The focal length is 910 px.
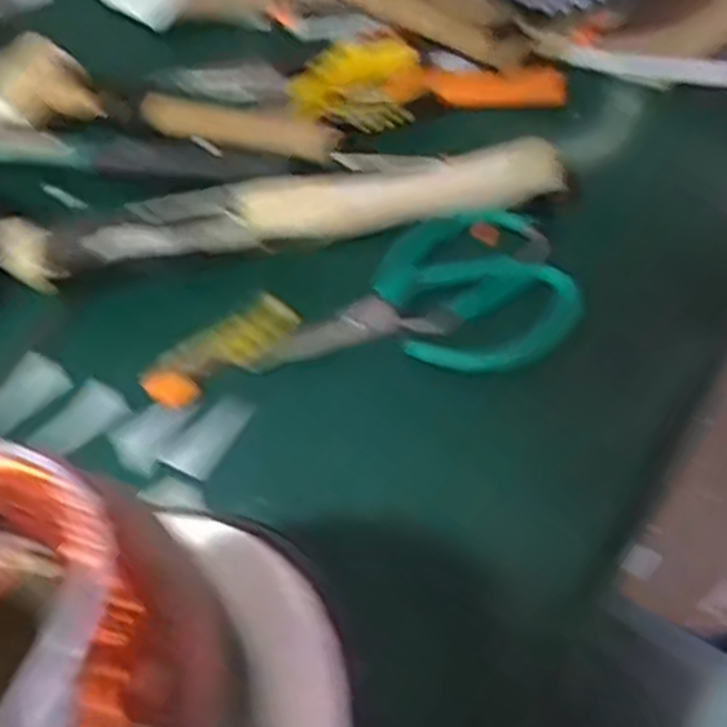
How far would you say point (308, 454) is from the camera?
482 mm

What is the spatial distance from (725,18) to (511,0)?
6.17 inches

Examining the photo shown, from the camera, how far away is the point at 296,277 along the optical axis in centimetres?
54.2

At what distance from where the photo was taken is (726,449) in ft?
4.132

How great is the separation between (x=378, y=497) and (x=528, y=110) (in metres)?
0.298

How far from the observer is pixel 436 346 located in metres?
0.497

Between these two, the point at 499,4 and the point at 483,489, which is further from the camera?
the point at 499,4

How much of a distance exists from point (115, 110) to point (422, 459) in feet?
1.148

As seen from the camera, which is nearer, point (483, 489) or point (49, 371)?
point (483, 489)

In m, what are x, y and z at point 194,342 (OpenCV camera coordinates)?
(-0.095, -0.012, 0.516)

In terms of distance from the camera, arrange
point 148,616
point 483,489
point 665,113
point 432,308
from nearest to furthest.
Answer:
point 148,616 < point 483,489 < point 432,308 < point 665,113

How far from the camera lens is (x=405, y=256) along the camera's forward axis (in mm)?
531

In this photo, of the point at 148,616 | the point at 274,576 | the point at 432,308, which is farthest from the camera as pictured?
the point at 432,308

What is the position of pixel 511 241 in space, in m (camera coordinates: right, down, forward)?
(0.089, -0.073, 0.541)

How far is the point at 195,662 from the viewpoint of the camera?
11.49 inches

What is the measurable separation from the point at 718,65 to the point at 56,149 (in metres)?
0.455

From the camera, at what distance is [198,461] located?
1.606 feet

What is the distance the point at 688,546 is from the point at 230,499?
894mm

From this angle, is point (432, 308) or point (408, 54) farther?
point (408, 54)

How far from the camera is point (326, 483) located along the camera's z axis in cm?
47.0

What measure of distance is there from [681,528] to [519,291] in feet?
2.675

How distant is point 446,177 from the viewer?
0.537 meters

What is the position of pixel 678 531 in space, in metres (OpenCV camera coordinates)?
(0.423, 0.225, 1.205)
